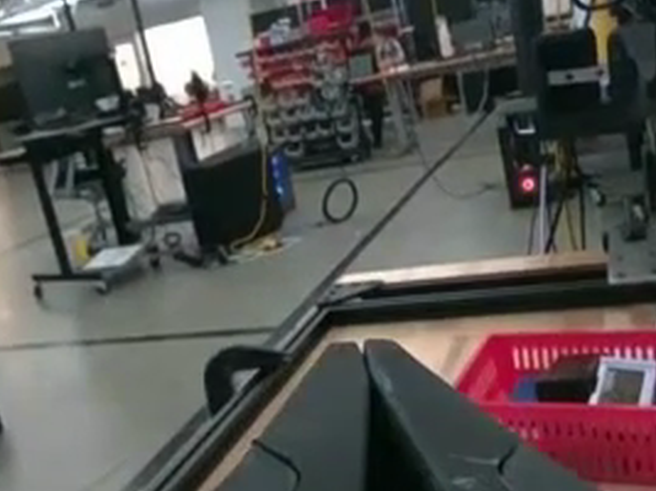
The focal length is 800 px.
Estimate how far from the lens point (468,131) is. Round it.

Approx. 5.8m

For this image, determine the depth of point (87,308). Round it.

Approx. 4.1m

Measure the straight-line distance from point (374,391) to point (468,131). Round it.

Approx. 5.9m

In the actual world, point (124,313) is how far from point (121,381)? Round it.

Approx. 0.9m

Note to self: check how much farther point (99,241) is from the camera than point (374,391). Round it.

Approx. 4.9m

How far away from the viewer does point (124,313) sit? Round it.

Approx. 3.9m

